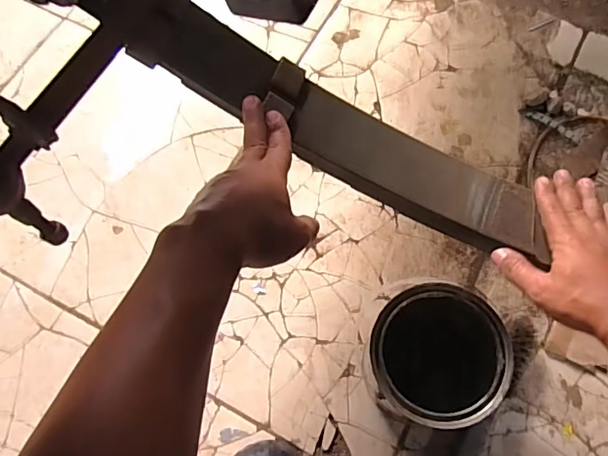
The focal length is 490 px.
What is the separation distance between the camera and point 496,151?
2.481 feet

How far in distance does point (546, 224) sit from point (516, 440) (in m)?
0.34

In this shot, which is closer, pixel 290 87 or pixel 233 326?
pixel 290 87

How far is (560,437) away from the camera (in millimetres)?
618

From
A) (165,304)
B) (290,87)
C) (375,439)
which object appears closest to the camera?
(165,304)

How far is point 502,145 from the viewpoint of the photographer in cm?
75.8

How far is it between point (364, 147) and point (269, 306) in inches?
12.92

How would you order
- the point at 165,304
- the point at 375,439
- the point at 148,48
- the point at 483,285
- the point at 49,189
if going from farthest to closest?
the point at 49,189, the point at 483,285, the point at 375,439, the point at 148,48, the point at 165,304

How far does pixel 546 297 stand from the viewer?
397mm

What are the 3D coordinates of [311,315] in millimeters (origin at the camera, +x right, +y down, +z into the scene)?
(11, 123, 697)

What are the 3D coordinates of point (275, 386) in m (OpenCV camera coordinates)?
(-0.038, 0.213, 0.666)

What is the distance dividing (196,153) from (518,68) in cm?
54.3

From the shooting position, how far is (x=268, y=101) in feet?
1.38

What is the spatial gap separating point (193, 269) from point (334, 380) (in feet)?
1.44

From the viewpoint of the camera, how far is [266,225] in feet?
1.03

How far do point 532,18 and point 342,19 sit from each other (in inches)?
12.95

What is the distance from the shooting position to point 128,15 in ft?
1.25

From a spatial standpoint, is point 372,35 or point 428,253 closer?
point 428,253

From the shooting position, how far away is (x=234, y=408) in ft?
2.16

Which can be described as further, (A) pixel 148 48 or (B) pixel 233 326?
(B) pixel 233 326

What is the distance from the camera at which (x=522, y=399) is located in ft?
2.09

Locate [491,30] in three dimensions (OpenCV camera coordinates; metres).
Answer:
(0.320, -0.337, 0.828)

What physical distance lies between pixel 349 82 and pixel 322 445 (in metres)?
0.55
